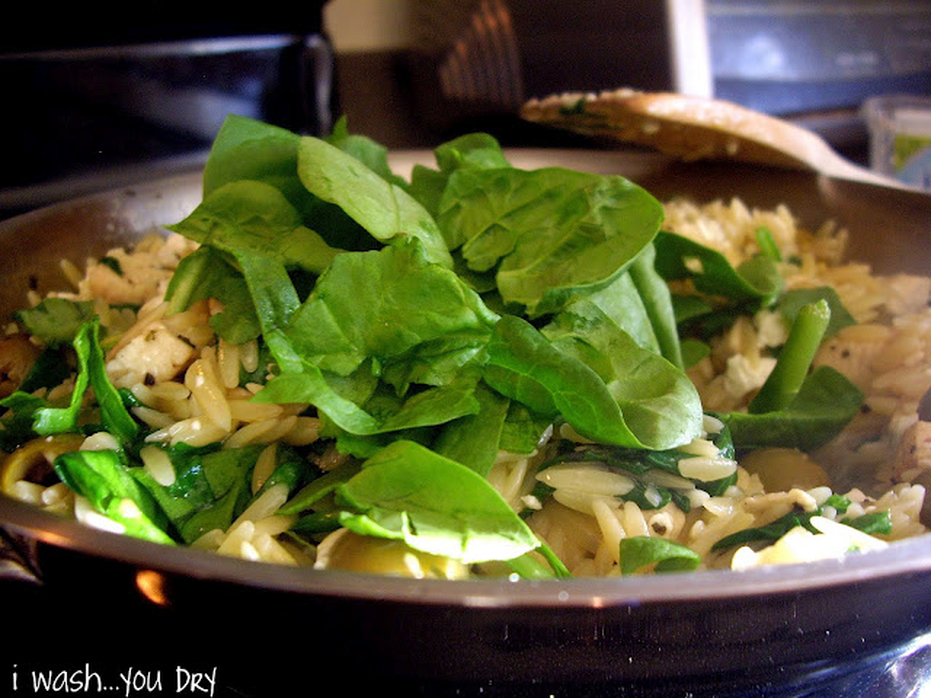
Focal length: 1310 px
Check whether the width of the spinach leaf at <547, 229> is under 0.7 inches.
No.
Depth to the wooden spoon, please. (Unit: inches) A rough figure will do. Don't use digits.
Eighteen inches.
